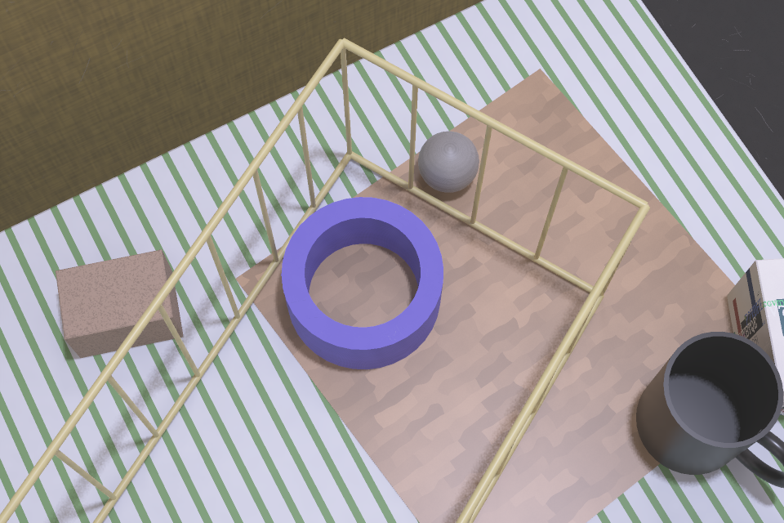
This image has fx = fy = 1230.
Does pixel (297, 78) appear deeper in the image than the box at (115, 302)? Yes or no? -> Yes
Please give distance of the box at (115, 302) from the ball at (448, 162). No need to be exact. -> 9 inches
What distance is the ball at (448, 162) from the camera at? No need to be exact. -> 33 inches
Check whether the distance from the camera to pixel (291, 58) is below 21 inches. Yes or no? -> No
